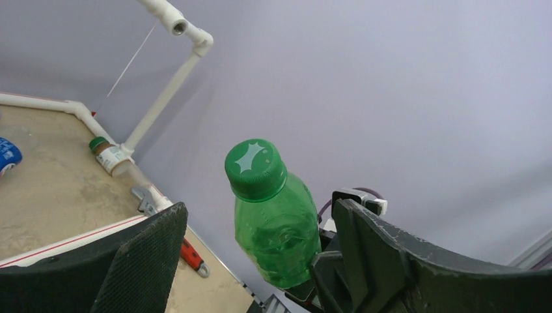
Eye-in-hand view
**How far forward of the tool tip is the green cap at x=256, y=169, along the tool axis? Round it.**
1cm

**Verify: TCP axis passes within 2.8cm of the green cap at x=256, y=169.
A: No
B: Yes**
B

